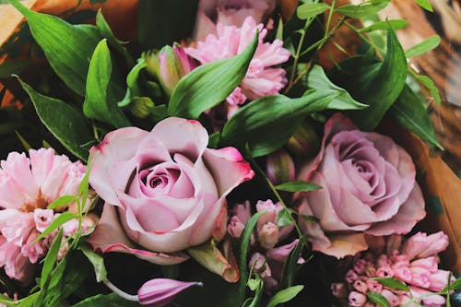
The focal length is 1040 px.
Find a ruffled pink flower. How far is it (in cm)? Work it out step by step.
Location: (359, 191)
Edge pixels: (338, 257), (373, 134)
Apparent size = √((373 - 338)² + (257 - 134)²) = 128 px
True size ≈ 7.1 cm
Depth = focal length × true size / apparent size = 1040 × 7.1 / 128 = 57.7 cm
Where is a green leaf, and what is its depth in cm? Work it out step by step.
Location: (272, 121)
Edge pixels: (220, 143), (338, 93)
Apparent size = √((338 - 220)² + (143 - 93)²) = 128 px
True size ≈ 6.8 cm
Depth = focal length × true size / apparent size = 1040 × 6.8 / 128 = 55.2 cm
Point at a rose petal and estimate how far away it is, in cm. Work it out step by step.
Location: (122, 243)
Edge pixels: (96, 227), (179, 263)
Apparent size = √((179 - 96)² + (263 - 227)²) = 90 px
True size ≈ 4.5 cm
Depth = focal length × true size / apparent size = 1040 × 4.5 / 90 = 52.0 cm
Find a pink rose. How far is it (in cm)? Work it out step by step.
Location: (162, 188)
Edge pixels: (88, 240), (240, 155)
Apparent size = √((240 - 88)² + (240 - 155)²) = 174 px
True size ≈ 8.6 cm
Depth = focal length × true size / apparent size = 1040 × 8.6 / 174 = 51.4 cm
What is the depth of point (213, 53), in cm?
55.9
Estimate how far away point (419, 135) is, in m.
0.580
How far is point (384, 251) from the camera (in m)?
0.584
